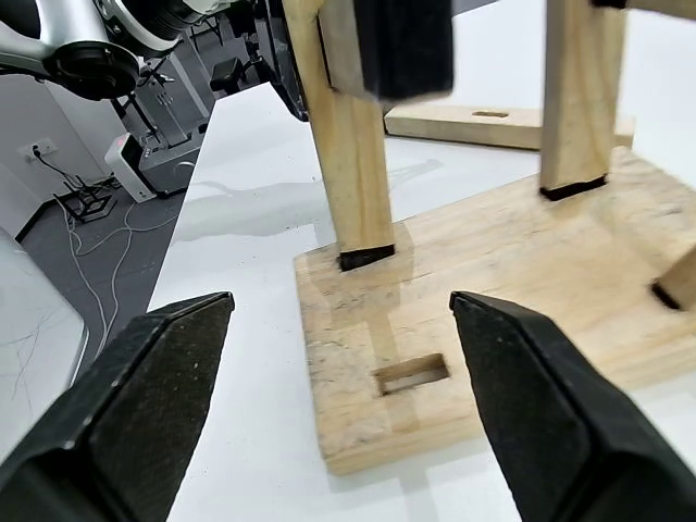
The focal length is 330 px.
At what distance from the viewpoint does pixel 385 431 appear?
5.52 inches

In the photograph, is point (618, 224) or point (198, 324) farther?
point (618, 224)

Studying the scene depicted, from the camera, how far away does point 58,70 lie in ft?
0.881

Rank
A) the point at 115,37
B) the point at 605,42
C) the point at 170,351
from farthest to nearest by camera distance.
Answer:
the point at 115,37 > the point at 605,42 > the point at 170,351

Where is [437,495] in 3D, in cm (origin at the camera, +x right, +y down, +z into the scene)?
(3.9, 9.1, 14.0)

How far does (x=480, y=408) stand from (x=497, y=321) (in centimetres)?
2.6

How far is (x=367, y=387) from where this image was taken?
0.155 m

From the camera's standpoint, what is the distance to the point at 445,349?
15.7 centimetres

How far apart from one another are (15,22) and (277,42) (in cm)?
24.3

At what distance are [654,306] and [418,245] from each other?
0.118m

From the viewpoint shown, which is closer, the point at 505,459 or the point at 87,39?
the point at 505,459

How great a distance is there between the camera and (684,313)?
0.137 m

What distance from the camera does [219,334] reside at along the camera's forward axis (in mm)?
93

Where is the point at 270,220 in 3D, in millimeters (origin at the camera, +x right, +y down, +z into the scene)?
(-71, -58, 316)

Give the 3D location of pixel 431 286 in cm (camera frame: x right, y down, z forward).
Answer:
(4.9, 0.3, 18.8)

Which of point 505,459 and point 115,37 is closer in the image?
point 505,459

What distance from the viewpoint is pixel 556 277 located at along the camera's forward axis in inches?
6.63

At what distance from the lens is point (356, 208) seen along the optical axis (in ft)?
0.651

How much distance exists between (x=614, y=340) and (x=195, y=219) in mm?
361

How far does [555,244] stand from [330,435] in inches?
6.17

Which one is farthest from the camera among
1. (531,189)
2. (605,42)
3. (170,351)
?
(531,189)

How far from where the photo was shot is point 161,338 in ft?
0.216

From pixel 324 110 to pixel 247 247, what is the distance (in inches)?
6.32
